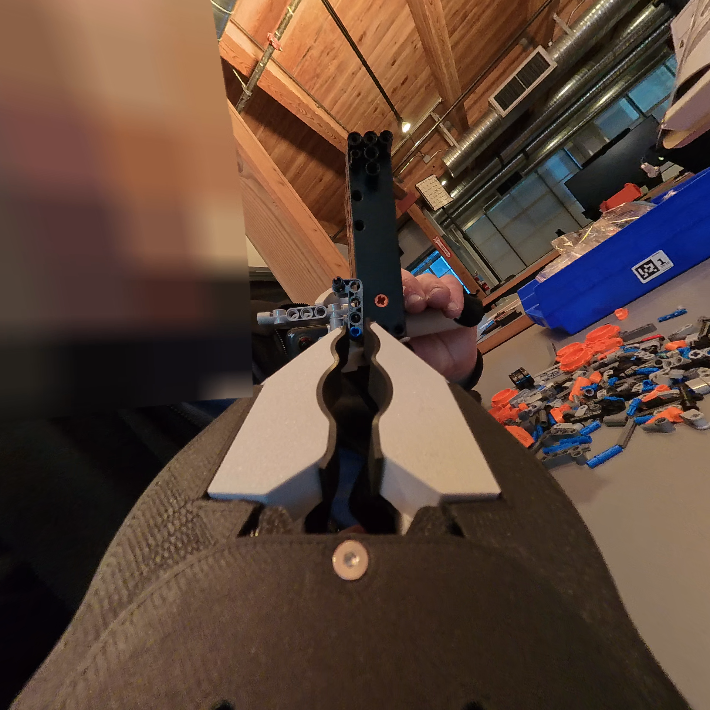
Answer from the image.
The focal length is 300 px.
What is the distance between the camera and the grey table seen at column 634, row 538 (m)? It's about 0.151 m away.
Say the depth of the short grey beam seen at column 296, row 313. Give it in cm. Its depth is about 17.5 cm.
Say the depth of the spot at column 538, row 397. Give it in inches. About 14.0 in from the camera.
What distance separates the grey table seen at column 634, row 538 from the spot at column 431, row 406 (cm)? Around 15.7 cm, point to point.
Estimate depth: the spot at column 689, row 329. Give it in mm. The depth is 280 mm.
